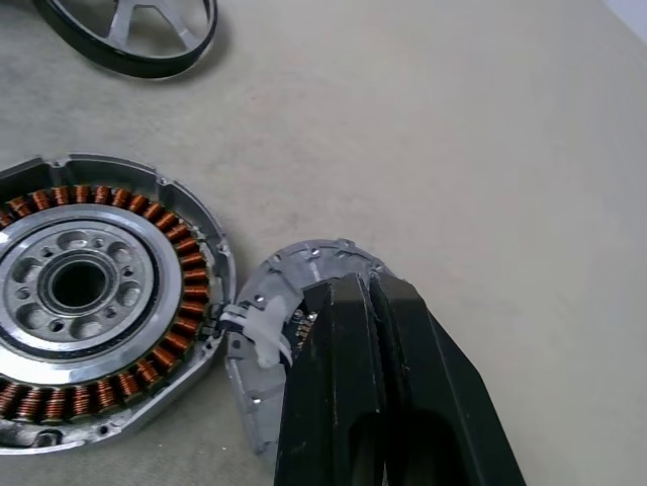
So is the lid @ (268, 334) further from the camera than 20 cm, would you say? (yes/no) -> No.
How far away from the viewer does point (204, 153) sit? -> Around 18.1 cm.
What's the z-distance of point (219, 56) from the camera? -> Around 21.3 cm.
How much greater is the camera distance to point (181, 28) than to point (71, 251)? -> Just about 8.0 cm.
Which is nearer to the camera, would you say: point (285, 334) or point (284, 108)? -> point (285, 334)
